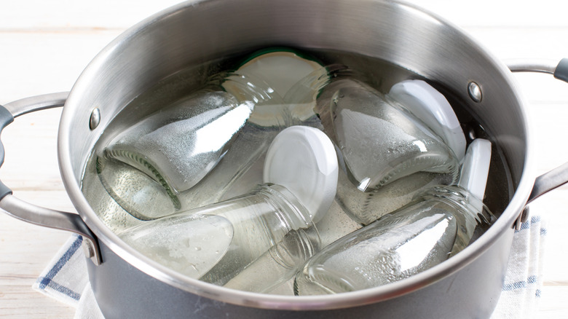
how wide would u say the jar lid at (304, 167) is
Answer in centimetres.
The jar lid at (304, 167): about 4.9 cm.
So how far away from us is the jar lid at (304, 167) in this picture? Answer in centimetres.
Approximately 46.6 cm.
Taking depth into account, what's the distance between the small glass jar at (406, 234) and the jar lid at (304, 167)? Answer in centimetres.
About 7.2 cm.
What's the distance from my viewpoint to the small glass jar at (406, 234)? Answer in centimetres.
Estimated at 42.3 cm.
